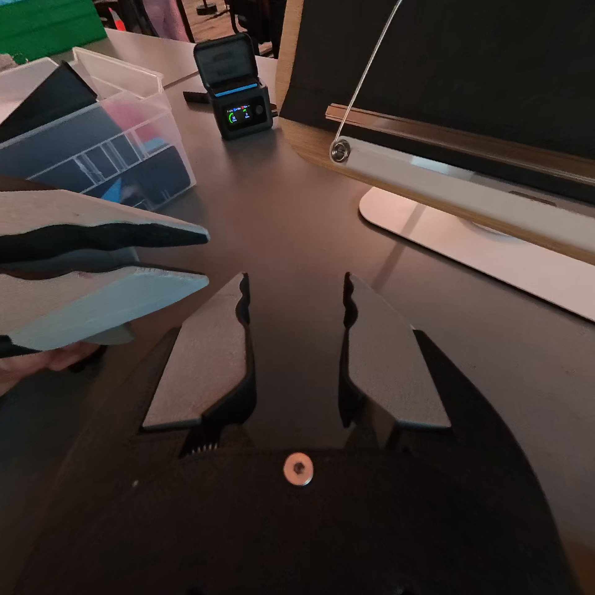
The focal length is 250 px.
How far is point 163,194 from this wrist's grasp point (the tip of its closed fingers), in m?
0.222

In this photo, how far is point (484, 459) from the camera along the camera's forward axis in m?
0.055

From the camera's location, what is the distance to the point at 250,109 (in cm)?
32.9

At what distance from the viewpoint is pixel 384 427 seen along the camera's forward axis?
64 mm

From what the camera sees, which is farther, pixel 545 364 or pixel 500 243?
pixel 500 243

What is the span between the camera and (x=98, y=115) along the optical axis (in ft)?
0.659

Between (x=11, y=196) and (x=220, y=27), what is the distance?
216.15 inches

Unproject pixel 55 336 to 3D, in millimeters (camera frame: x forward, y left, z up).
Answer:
(89, 86, -14)

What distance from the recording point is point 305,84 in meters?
0.159

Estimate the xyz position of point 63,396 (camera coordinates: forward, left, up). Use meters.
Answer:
(0.178, 0.167, -0.071)

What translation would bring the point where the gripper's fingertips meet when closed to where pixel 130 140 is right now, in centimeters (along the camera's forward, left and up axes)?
(7.6, 15.2, 12.9)

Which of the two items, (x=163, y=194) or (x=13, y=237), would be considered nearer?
(x=13, y=237)

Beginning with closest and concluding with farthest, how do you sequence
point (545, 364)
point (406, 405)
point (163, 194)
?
point (406, 405) < point (545, 364) < point (163, 194)

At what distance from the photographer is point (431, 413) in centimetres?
6.5

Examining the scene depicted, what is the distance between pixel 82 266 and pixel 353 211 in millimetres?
218

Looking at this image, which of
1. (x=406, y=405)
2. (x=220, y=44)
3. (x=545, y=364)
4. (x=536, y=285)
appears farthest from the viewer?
(x=220, y=44)

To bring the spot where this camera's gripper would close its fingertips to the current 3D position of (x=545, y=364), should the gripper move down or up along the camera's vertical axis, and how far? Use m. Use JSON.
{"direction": "down", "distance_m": 0.056}

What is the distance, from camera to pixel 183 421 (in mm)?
62

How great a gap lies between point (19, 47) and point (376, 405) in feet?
4.009

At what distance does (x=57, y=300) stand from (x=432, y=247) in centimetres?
23.7

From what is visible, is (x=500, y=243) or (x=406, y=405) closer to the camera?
(x=406, y=405)

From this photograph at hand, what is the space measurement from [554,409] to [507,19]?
194 millimetres

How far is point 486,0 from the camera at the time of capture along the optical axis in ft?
0.344

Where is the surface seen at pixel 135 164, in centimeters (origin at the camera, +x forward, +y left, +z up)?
(24.2, 15.7, 12.9)

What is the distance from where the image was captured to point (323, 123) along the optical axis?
0.159 metres

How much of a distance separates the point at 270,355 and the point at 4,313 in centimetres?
12.9

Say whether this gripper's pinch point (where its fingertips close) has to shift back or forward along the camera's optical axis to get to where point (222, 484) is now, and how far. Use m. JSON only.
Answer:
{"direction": "back", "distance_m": 0.105}
